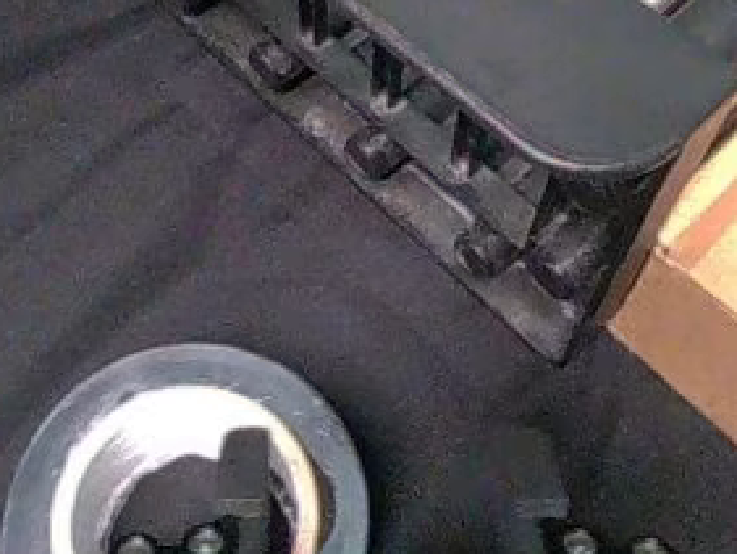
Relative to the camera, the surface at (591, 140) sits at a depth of 5.1in.
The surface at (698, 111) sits 5.1in from the camera.
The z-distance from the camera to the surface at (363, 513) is 7.3in.
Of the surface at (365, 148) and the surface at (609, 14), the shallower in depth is the surface at (609, 14).
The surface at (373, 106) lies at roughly 8.4in from the camera.
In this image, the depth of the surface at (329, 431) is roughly 7.5in.
